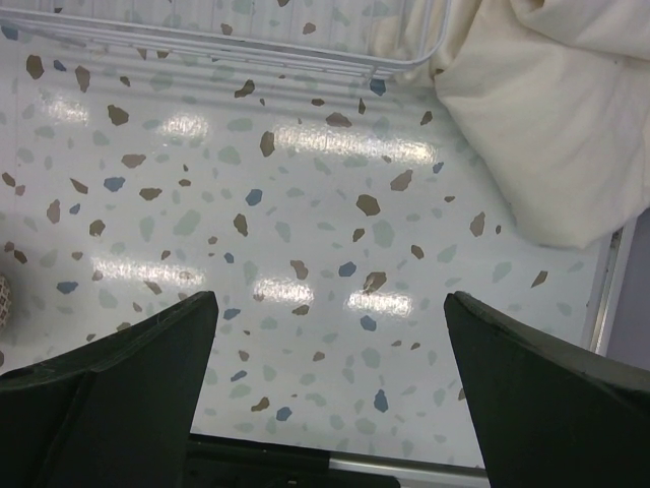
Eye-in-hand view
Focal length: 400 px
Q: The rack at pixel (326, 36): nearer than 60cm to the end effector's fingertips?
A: yes
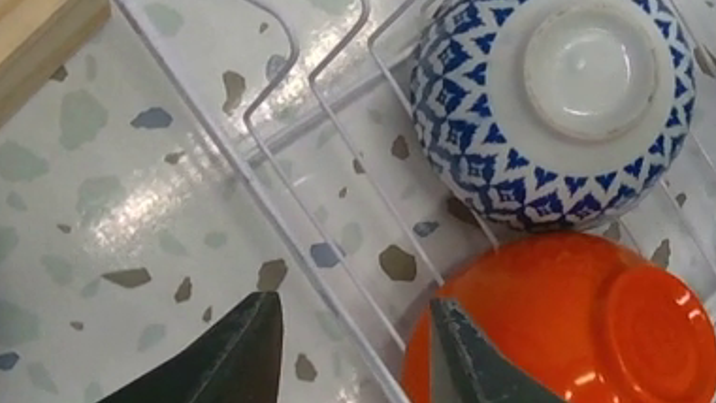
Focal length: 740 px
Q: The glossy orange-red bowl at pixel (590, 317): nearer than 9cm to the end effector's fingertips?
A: no
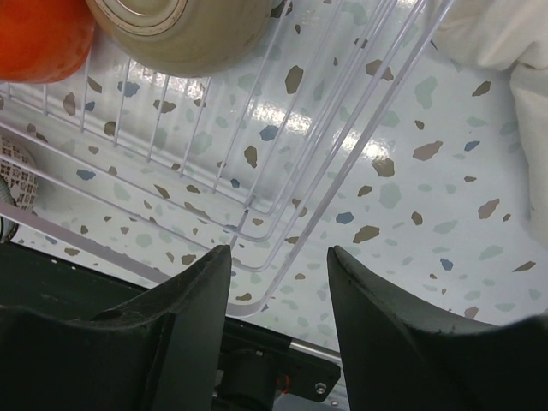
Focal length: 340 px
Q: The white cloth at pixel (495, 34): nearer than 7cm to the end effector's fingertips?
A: no
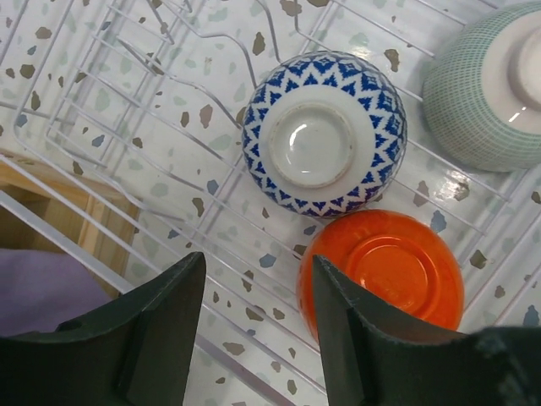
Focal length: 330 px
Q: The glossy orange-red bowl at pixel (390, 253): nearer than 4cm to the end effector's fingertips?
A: no
